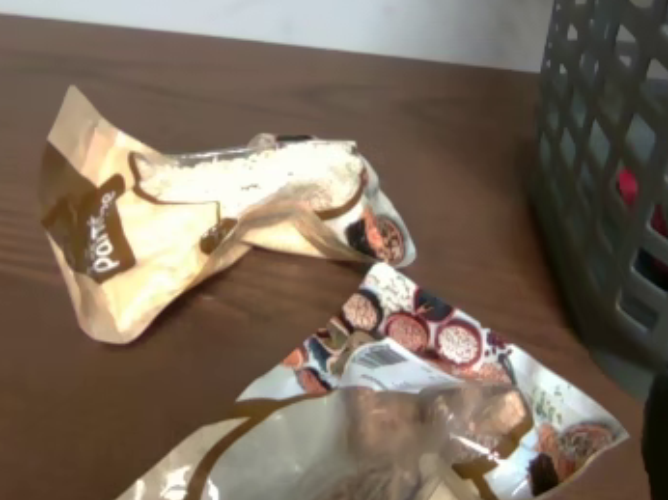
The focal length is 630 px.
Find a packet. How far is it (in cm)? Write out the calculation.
Location: (155, 217)
Edges: (46, 229), (353, 144)
Span in pixels = √((353 - 46)² + (229 - 144)²) = 319 px
True span ≈ 16.6 cm
Depth = focal length · true span / span in pixels = 630 · 16.6 / 319 = 32.8 cm
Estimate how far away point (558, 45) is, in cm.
36.8
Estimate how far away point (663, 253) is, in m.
0.24
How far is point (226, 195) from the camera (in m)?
0.33
